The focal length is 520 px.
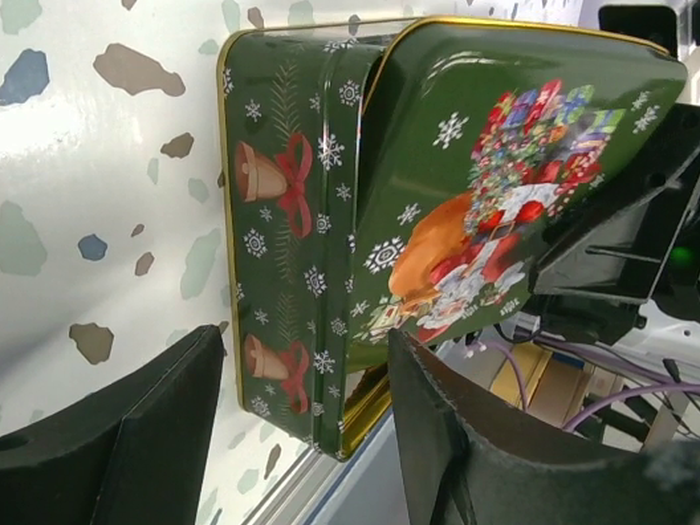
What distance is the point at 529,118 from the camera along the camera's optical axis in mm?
183

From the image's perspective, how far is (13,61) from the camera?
114mm

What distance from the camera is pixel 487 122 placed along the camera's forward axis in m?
0.170

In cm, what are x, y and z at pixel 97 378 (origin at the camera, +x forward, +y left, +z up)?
(16.2, 8.1, -3.7)

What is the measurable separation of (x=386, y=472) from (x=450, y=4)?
0.378 metres

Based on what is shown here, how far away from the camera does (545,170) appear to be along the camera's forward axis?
21.5 centimetres

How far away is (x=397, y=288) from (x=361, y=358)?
0.036 metres

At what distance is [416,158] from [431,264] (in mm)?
62

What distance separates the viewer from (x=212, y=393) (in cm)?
13.4

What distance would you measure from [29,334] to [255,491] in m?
0.177

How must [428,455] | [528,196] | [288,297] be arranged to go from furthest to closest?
[528,196] > [288,297] > [428,455]

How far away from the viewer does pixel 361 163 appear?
15.9 cm

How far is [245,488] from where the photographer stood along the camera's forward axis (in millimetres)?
267

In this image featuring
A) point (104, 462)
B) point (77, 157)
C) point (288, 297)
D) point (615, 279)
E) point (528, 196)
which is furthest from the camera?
point (615, 279)

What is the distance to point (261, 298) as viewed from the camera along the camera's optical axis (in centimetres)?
19.7

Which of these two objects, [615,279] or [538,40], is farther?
[615,279]

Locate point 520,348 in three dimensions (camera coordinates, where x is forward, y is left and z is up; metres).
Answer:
(0.914, -0.296, -0.149)

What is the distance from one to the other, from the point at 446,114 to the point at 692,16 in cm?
19.2

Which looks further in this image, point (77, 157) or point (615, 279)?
point (615, 279)

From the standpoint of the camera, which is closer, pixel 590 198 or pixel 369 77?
pixel 369 77

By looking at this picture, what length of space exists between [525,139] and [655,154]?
102 mm

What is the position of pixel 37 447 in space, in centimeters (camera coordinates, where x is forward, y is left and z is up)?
(6.6, 4.1, -2.4)

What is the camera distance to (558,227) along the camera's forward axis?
261mm
